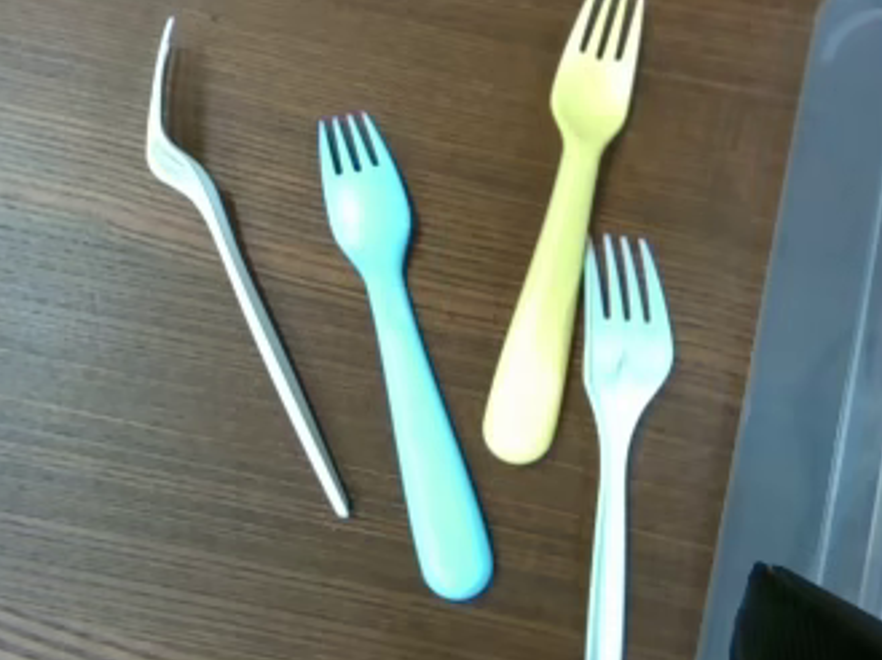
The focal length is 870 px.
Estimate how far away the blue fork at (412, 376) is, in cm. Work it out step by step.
True span ≈ 15.5 cm
Endpoints: (345, 120), (469, 595)
Apparent span = √((469 − 345)² + (595 − 120)²) = 491 px
Depth = focal length × true span ÷ apparent span = 870 × 15.5 ÷ 491 = 27.5 cm
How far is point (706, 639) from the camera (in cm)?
26.2
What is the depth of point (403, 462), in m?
0.268
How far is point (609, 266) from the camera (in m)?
0.276
